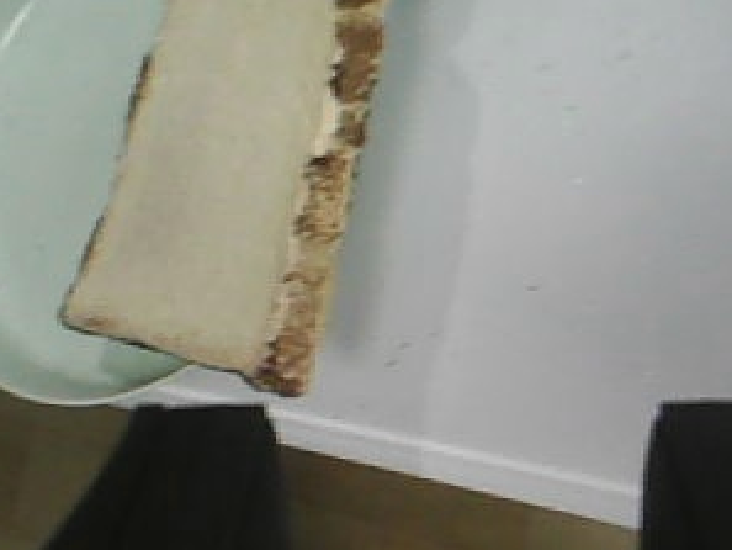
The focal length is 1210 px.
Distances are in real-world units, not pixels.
(1) What distance is there between the point at (723, 324) and the point at (112, 166)?
Solution: ~21.6 centimeters
(2) What distance separates the point at (72, 124) from the camera?
Solution: ~43.3 centimeters
(3) what is distance between the point at (548, 38) and the point at (388, 302)
Solution: ~9.1 centimeters
(4) Estimate depth: the point at (388, 302).
Solution: ~35.9 centimeters
(5) Depth of the point at (112, 166) from the viewer?
Solution: ~41.9 centimeters
(6) How far is the point at (548, 38) from me, looking through this camera?
Solution: ~34.8 centimeters
(7) How far back from the lens is the point at (723, 324)?
Solution: ~30.6 centimeters
(8) How much distance separates the camera from the point at (693, 154)?
Solution: ~31.9 centimeters
